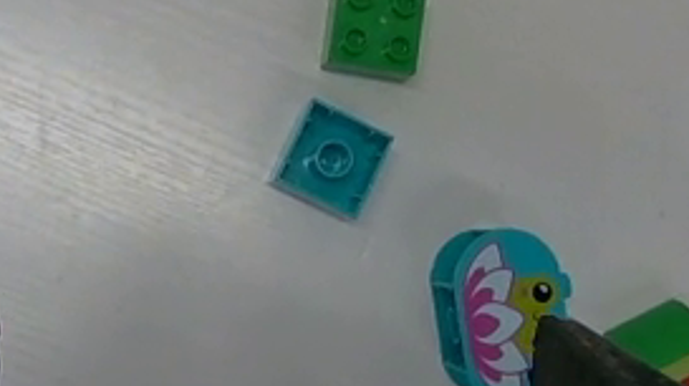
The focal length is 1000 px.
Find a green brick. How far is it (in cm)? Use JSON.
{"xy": [374, 26], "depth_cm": 34.6}
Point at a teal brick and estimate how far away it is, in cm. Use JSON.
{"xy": [329, 160], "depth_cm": 34.8}
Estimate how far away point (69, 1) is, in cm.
34.9
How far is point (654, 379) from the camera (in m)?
0.114
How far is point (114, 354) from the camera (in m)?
0.349
